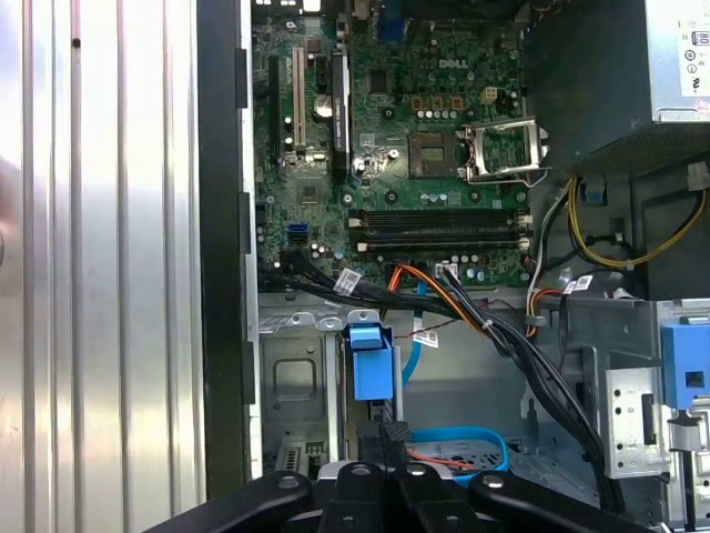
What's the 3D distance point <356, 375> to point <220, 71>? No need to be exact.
approx. 172 mm

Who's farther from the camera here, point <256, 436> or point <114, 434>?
point <114, 434>

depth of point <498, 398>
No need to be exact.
approx. 405 mm

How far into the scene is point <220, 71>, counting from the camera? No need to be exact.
approx. 221 mm

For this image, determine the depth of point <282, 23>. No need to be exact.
approx. 384 mm

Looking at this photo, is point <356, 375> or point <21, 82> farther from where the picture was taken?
point <21, 82>

